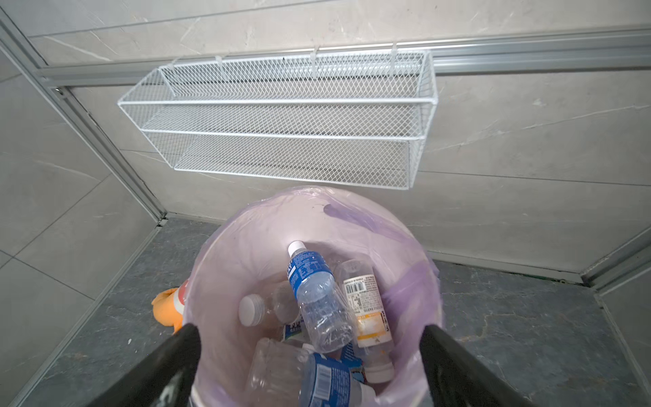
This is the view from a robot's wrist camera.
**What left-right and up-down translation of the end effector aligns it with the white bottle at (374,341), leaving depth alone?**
Right 8.6 centimetres, down 20.3 centimetres.

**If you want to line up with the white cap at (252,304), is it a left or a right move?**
Left.

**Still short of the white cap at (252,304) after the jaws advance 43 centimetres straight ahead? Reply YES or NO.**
NO.

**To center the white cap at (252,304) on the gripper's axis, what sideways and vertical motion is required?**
Left 8.3 centimetres, down 18.4 centimetres.

